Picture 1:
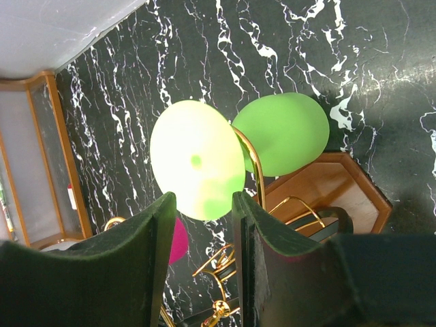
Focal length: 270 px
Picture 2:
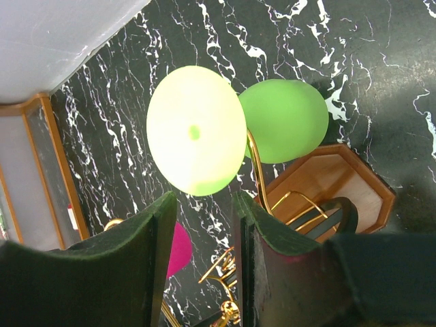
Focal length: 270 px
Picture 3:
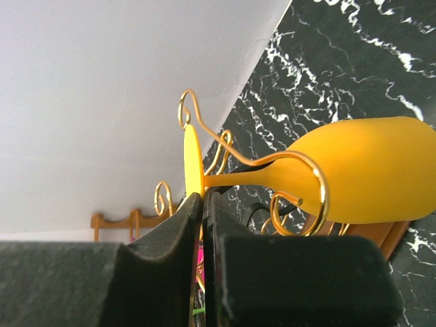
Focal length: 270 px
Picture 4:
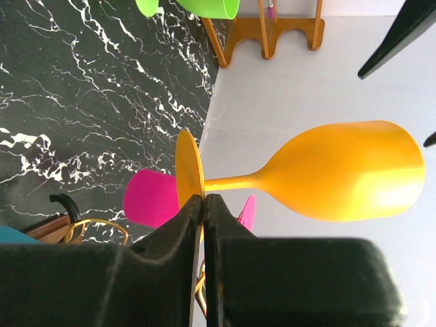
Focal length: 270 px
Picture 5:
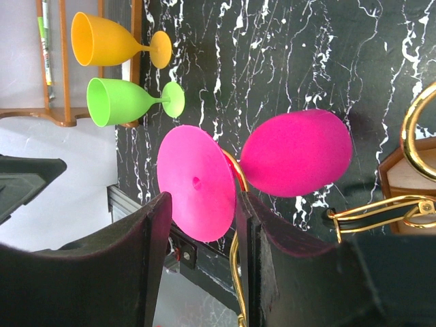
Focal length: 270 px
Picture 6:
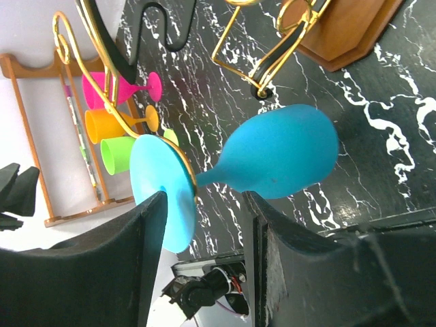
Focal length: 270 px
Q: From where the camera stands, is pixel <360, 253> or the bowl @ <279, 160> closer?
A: pixel <360, 253>
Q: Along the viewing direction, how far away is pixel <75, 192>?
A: 32.3 in
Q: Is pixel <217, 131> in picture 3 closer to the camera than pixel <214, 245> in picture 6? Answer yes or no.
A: no
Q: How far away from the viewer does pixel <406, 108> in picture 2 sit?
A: 12.1 in
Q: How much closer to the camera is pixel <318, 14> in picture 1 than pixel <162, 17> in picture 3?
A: 8.0 in
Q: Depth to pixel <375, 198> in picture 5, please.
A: 13.8 in
